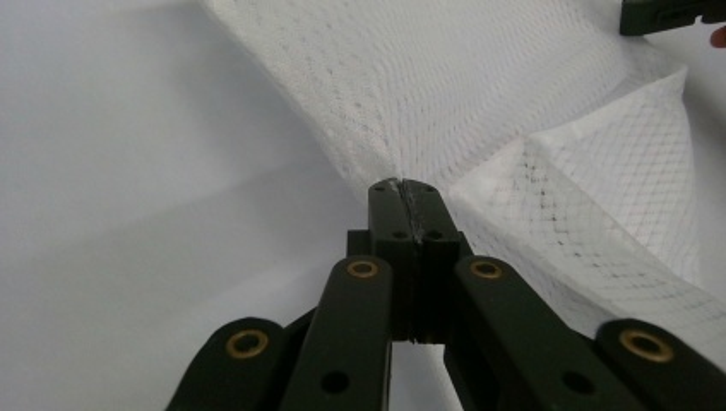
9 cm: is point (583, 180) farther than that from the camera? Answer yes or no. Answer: Yes.
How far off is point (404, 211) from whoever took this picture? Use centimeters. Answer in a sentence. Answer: The distance from the camera to point (404, 211) is 9.9 cm.
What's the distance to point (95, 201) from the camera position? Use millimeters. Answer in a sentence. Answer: In this image, the depth of point (95, 201) is roughly 113 mm.
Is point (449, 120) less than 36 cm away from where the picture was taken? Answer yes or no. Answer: Yes.
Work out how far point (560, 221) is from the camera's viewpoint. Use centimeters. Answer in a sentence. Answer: Measured from the camera, point (560, 221) is 18.4 cm away.
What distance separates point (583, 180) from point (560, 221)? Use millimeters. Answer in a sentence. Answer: A string stretched from point (583, 180) to point (560, 221) would measure 39 mm.
